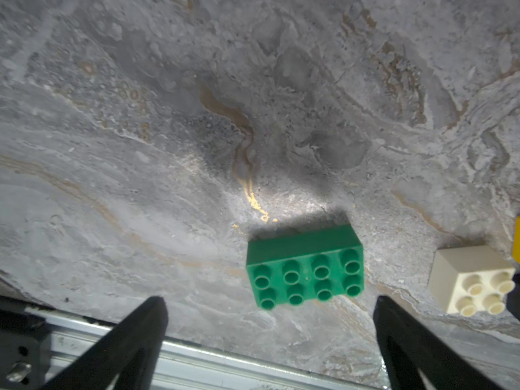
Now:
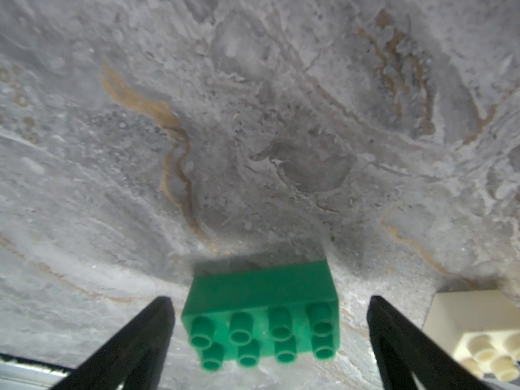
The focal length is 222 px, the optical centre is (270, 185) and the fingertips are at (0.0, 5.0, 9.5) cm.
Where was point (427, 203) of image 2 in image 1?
[425, 175]
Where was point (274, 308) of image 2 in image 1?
[315, 255]
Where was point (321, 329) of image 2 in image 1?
[351, 269]
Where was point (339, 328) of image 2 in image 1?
[363, 272]
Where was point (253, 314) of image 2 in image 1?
[300, 261]
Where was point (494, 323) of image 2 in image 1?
[482, 266]
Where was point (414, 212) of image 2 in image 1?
[416, 182]
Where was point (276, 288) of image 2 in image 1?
[314, 243]
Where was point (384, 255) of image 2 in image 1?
[394, 218]
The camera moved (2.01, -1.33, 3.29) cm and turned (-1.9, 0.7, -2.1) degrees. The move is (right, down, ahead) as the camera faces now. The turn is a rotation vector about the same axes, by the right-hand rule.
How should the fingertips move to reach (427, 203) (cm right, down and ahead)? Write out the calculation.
Same point in image 1: (425, 175)
Lens distortion: small
Without the rotation = (425, 175) rotated by (1.9, -0.7, 2.1) degrees = (422, 173)
Shift in y = 173 - 203 = -30 px
Pixels from centre = 173 - 185 = -12 px
Depth = (focal length · move down - pixels from centre · move ahead) / shift = (222 · (-1.33) - (-12) · 3.29) / (-30) = (-295.26 - (-39.48)) / (-30) = -255.78 / (-30) = 8.5 cm
Right of the camera = (x - centre x) · depth / focal length = (427 - 270) · 8.5 / 222 = 6.0 cm
Down from the camera = (y - centre y) · depth / focal length = (203 - 185) · 8.5 / 222 = 0.7 cm
From the fingertips = (right, down, depth) - fingertips = (6.0, 0.7, 8.5) - (0.0, 5.0, 9.5) = (6.0, -4.3, -1.0) cm
Between the fingers? no
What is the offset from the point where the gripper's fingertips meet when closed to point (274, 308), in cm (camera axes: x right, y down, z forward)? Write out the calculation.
Same point in image 1: (315, 255)
Lens distortion: small
Without the rotation = (315, 255) rotated by (1.9, -0.7, 2.1) degrees = (309, 248)
Shift in y = 248 - 308 = -60 px
Pixels from centre = 248 - 185 = 63 px
Depth = (focal length · move down - pixels from centre · move ahead) / shift = (222 · (-1.33) - 63 · 3.29) / (-60) = (-295.26 - 207.27) / (-60) = -502.53 / (-60) = 8.4 cm
Right of the camera ≈ 0.1 cm
Down from the camera ≈ 4.4 cm
From the fingertips = (right, down, depth) - fingertips = (0.1, 4.4, 8.4) - (0.0, 5.0, 9.5) = (0.1, -0.6, -1.1) cm
Between the fingers? maybe
